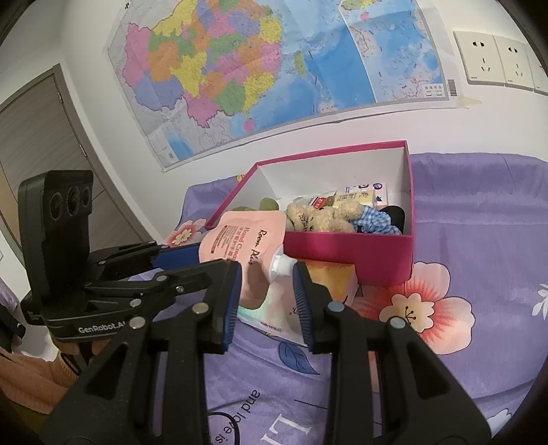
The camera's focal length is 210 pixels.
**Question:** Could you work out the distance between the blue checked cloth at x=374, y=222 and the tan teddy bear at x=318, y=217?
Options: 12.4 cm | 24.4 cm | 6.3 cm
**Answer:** 6.3 cm

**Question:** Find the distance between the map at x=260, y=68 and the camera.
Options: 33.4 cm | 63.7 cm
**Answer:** 33.4 cm

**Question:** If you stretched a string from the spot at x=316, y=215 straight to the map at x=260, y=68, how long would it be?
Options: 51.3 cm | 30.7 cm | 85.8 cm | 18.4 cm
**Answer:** 30.7 cm

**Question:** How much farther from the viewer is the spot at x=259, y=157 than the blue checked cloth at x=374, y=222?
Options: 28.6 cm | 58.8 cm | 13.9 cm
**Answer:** 28.6 cm

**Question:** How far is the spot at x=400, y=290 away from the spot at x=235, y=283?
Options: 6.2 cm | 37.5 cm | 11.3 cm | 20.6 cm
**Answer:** 20.6 cm

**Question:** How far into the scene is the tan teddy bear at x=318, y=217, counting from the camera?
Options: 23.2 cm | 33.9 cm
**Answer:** 23.2 cm

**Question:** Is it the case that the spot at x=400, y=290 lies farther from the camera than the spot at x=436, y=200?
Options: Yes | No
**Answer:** No

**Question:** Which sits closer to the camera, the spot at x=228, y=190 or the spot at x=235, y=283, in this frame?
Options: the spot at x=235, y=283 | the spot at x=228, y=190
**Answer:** the spot at x=235, y=283

